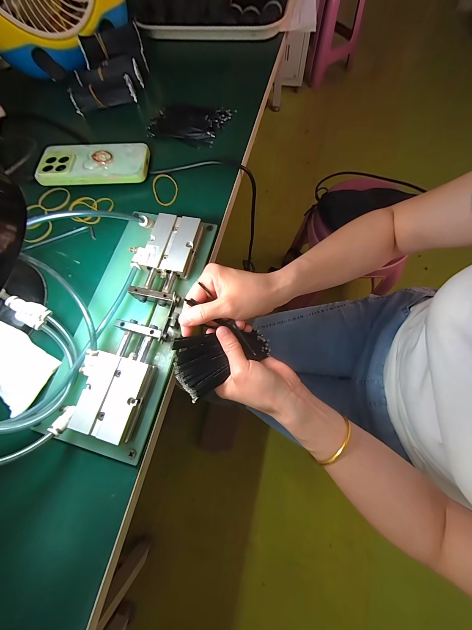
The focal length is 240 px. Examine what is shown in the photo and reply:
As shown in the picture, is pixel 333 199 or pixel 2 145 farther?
pixel 333 199

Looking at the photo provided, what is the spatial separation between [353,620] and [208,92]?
1691 millimetres

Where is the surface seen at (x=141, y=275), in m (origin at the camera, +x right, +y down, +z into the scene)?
(-0.113, -0.047, 0.281)

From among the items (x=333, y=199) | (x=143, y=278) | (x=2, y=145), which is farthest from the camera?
(x=333, y=199)

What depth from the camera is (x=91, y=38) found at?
0.392 meters

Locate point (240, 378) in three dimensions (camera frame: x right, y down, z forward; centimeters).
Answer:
(0.4, 6.2, 23.1)

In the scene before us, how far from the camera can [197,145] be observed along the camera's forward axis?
36.9 cm

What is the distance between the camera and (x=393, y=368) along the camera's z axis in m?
0.349

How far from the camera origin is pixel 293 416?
0.756ft

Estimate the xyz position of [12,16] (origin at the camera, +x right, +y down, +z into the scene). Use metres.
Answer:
(-0.348, -0.465, 0.369)

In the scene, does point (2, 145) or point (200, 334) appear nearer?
point (200, 334)

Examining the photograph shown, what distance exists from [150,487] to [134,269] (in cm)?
82.1

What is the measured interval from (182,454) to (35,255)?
2.564 ft

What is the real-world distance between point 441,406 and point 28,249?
0.515 m

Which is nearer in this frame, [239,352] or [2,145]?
[239,352]

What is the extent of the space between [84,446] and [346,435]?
0.263 metres

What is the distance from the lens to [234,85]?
0.530 meters

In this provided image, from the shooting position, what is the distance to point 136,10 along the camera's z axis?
447mm

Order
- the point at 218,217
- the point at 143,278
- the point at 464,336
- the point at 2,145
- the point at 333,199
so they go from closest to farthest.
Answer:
the point at 464,336 → the point at 143,278 → the point at 218,217 → the point at 2,145 → the point at 333,199

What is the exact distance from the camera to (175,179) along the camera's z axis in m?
0.347

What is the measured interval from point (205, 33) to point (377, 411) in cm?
73.9

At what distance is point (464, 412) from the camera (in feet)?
0.632

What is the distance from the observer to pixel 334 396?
0.442 meters
